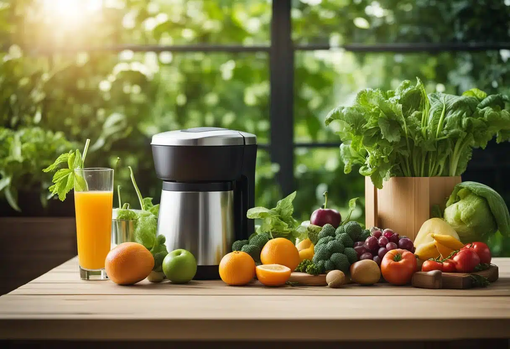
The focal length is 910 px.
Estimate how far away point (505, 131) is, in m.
1.416
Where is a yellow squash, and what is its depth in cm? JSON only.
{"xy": [433, 229], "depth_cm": 134.5}
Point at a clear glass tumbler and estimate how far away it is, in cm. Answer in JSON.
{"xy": [92, 220], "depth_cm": 130.0}
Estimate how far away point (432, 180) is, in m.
1.398
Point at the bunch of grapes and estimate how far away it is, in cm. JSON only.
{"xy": [381, 244], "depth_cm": 130.9}
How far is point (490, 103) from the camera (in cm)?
140.7
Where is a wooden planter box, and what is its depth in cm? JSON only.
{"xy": [405, 201], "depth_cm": 140.1}
